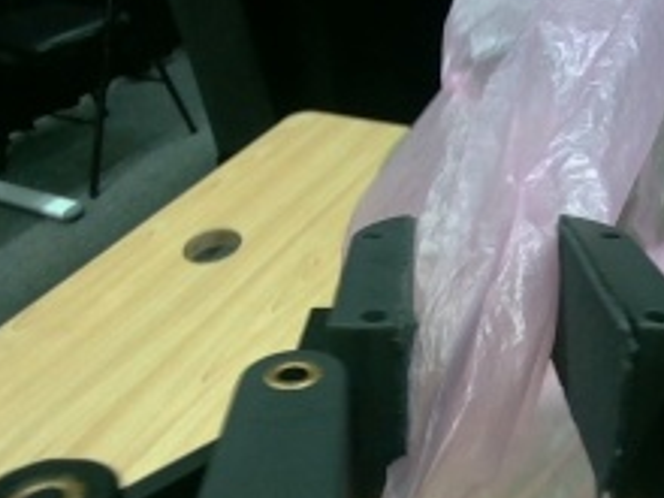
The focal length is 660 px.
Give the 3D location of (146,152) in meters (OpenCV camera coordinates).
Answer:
(-0.578, -0.306, 2.213)

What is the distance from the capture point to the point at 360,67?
152.2 centimetres

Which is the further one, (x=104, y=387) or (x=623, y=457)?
(x=104, y=387)

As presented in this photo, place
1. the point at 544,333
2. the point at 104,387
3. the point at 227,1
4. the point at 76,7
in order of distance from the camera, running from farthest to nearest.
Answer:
the point at 76,7 → the point at 227,1 → the point at 104,387 → the point at 544,333

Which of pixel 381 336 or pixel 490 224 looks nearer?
pixel 381 336

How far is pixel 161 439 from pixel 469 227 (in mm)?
349

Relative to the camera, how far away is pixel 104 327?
51.2 centimetres

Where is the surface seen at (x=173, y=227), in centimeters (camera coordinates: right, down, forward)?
(-13.7, -1.8, 60.9)

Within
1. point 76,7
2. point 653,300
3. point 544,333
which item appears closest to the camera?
point 653,300

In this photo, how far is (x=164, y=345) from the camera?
1.591 ft

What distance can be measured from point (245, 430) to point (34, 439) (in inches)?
16.44

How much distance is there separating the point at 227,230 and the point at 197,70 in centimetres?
116.0

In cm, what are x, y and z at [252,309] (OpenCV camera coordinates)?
(-5.7, 4.5, 50.2)

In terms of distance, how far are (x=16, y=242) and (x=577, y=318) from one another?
6.535ft

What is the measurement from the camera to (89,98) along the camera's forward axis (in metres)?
2.568

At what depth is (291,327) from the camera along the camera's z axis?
47.8 cm

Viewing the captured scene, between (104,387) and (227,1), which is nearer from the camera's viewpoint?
(104,387)

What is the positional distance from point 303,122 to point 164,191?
52.11 inches

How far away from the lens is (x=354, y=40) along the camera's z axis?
148.9 centimetres

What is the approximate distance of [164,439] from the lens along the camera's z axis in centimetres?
41.5

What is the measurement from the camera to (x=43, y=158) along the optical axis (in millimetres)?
2276

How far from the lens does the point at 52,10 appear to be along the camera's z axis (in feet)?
6.893

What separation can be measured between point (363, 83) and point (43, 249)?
37.43 inches
